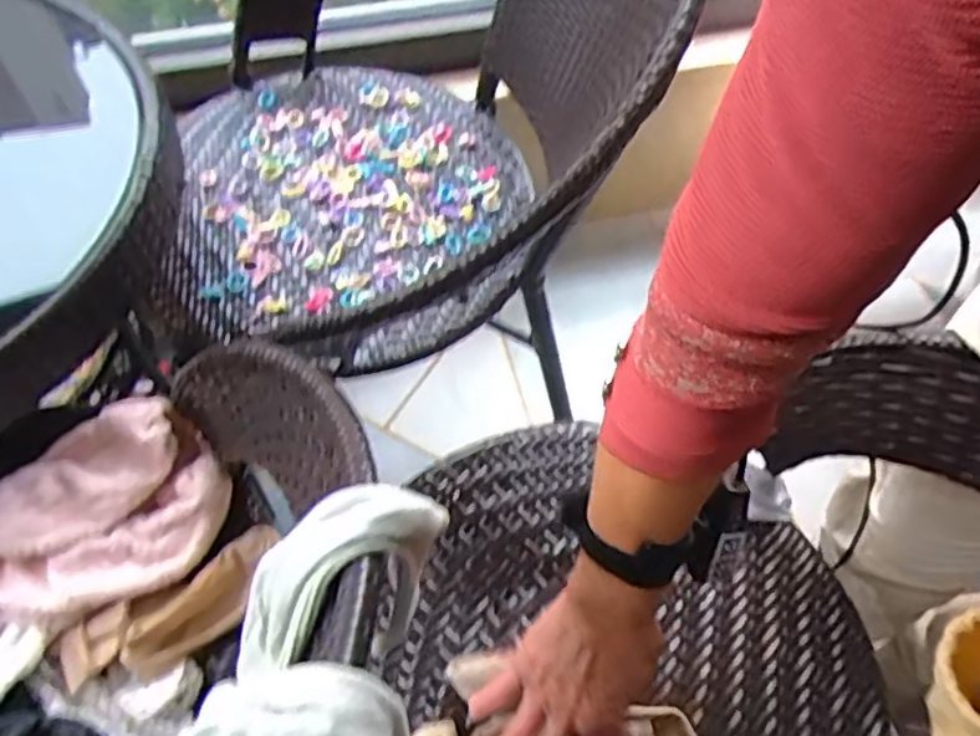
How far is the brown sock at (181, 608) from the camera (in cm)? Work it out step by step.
Opposite edges: (58, 659), (280, 538)
Real size ≈ 19.3 cm
Size in the image = √((280 - 58)² + (659 - 538)²) = 253 px
Focal length ≈ 730 px
Distance from the camera = focal length × real size / size in the image = 730 × 19.3 / 253 = 55.7 cm
